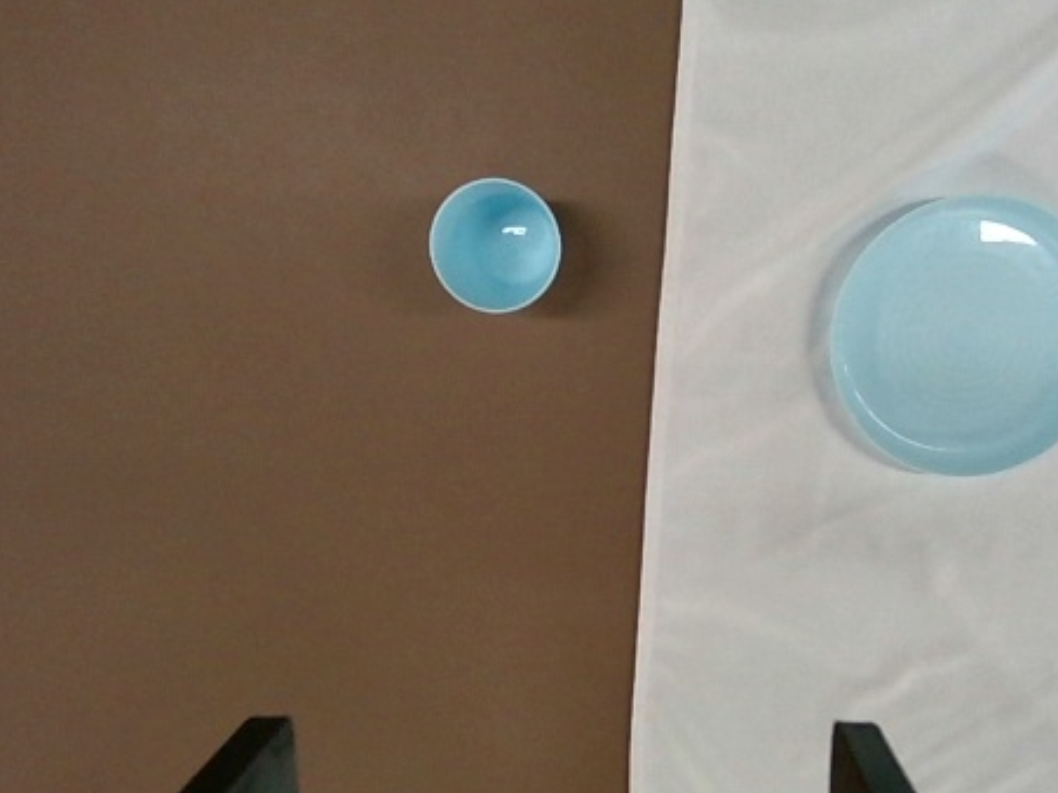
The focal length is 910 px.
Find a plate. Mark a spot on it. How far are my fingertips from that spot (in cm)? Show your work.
Where the fingertips would meet: pixel (562, 773), depth ~ 16.4 cm
Plate: pixel (974, 320), depth ~ 59.2 cm
Ahead = object depth - fingertip depth = 59.2 - 16.4 = 42.8 cm
Right of the fingertips ~ 24.2 cm
Down from the fingertips ~ -13.4 cm
Total distance = sqrt(ahead**2 + right**2 + down**2) = sqrt(42.8**2 + 24.2**2 + (-13.4)**2) = 51.0 cm
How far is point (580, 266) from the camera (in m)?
0.60
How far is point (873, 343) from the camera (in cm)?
59.6
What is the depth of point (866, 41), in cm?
56.4
